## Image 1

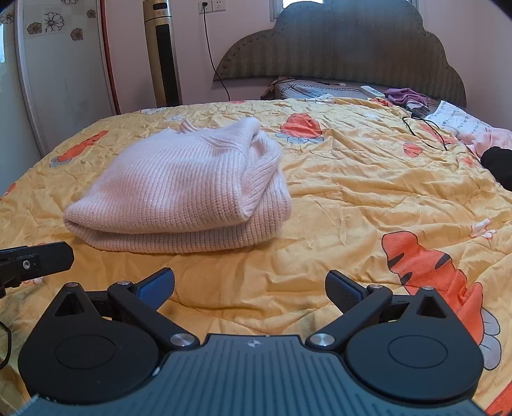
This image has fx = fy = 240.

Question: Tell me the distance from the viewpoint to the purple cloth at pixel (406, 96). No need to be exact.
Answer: 0.90 m or so.

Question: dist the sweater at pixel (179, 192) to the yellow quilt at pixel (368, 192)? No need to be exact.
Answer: roughly 0.24 m

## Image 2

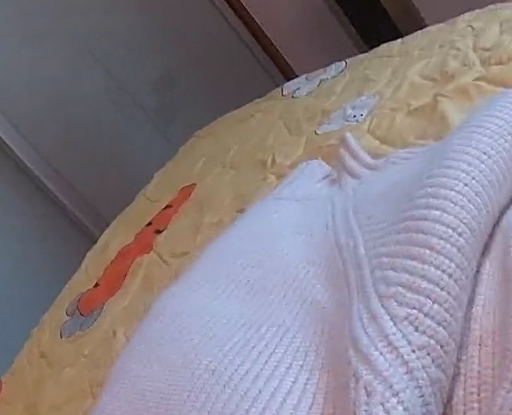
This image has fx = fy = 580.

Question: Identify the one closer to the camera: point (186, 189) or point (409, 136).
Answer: Point (409, 136).

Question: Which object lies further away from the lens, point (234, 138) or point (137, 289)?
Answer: point (234, 138)

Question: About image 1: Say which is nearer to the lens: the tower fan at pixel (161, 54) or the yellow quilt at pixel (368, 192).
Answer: Going with the yellow quilt.

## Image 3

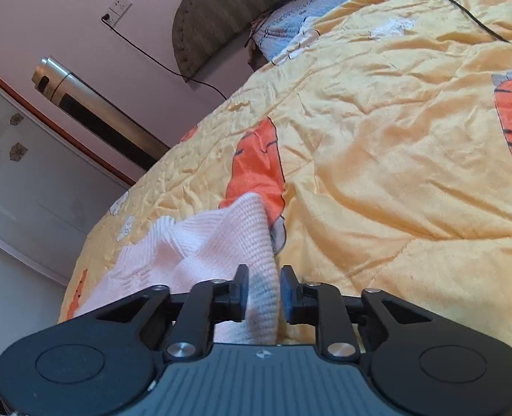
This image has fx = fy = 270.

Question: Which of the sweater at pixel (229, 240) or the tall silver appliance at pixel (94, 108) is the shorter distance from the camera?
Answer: The sweater is nearer.

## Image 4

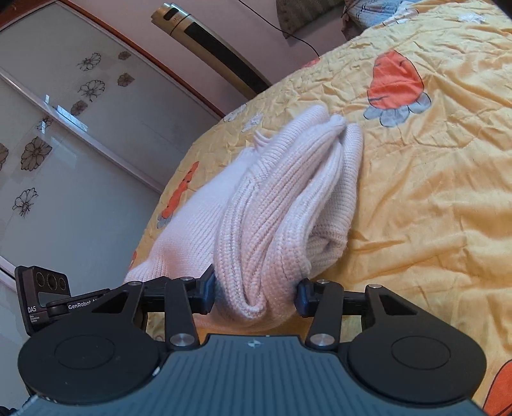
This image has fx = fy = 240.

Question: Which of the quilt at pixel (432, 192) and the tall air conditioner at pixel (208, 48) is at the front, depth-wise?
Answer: Should be the quilt.

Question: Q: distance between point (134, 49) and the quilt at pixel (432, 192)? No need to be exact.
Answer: Roughly 1.81 m in a straight line.

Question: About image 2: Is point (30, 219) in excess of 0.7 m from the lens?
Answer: yes

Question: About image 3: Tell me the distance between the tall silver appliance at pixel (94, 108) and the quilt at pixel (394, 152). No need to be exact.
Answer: I get 0.96 m.

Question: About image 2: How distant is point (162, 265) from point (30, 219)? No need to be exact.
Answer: It's about 0.68 m.

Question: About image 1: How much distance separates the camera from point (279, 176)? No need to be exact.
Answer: That's 0.26 m.

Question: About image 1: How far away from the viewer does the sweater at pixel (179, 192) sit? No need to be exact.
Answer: Approximately 0.21 m.

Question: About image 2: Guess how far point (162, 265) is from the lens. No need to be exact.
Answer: About 0.56 m from the camera.

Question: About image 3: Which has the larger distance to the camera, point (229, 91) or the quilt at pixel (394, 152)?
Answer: I think point (229, 91).

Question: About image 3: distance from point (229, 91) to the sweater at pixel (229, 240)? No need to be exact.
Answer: Roughly 1.21 m.

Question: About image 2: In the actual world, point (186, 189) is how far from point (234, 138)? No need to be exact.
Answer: Roughly 0.10 m.

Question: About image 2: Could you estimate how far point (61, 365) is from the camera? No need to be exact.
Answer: The camera is 0.55 m from point (61, 365).

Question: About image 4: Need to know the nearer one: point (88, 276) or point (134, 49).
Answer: It looks like point (88, 276) is nearer.

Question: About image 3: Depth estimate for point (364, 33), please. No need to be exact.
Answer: 0.30 m.

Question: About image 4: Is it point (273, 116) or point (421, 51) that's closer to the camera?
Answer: That's point (421, 51).

